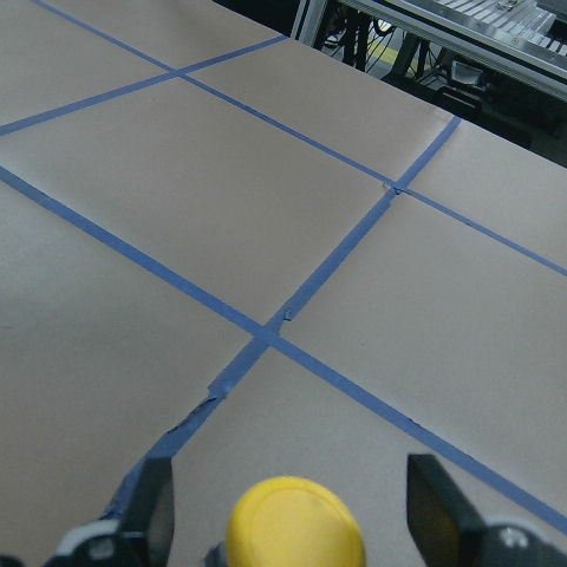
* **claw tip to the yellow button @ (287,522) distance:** 2.1 centimeters
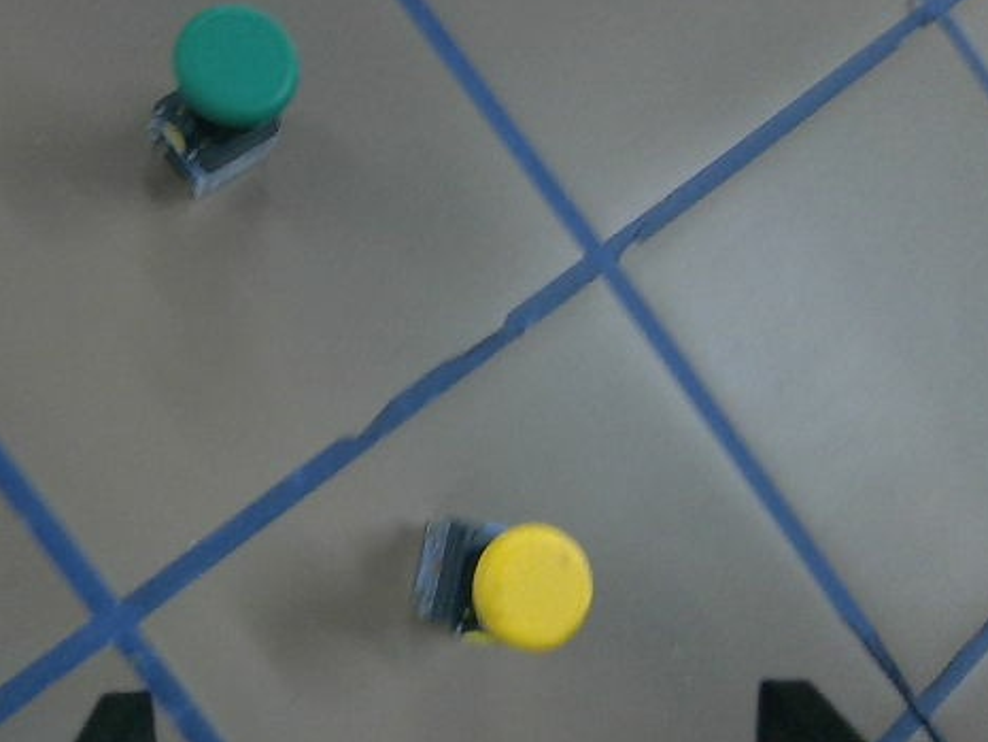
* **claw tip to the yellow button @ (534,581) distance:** 14.0 centimeters
